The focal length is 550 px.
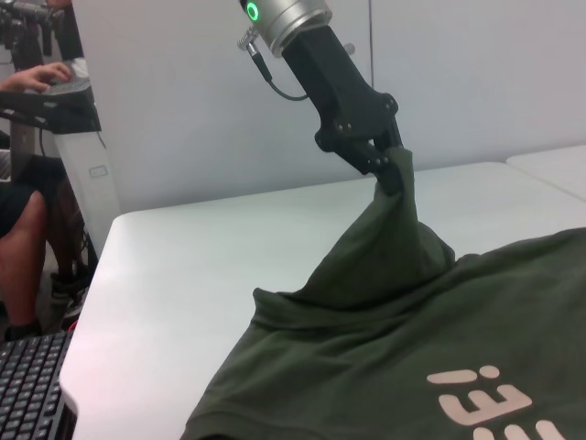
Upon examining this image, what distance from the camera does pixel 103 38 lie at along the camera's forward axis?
72.5cm

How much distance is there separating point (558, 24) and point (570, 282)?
478 mm

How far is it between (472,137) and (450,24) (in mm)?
175

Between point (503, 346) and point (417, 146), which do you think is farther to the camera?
point (417, 146)

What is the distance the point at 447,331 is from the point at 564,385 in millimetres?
93

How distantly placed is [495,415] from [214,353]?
220 mm

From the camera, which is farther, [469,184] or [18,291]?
[18,291]

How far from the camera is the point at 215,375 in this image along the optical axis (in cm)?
42.4

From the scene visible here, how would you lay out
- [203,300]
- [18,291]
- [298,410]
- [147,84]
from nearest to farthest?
[298,410] → [203,300] → [147,84] → [18,291]

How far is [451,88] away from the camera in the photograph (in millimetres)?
824

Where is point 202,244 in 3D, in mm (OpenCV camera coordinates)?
(-116, 27, 673)

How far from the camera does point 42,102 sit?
1505 millimetres

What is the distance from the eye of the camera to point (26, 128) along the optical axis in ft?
5.242

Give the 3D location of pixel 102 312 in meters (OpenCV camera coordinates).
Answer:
(-0.190, 0.088, 0.542)

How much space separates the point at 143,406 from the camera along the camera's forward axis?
0.408 m

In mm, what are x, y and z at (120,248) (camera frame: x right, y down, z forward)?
(-218, 33, 684)

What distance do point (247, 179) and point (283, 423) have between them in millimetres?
506

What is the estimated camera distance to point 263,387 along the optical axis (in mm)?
403

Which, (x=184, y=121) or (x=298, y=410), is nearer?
(x=298, y=410)

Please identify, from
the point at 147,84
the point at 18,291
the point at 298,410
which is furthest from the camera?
the point at 18,291

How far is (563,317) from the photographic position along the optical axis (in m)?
0.455

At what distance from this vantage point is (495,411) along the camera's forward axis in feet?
1.212

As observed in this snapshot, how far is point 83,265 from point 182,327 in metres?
1.470
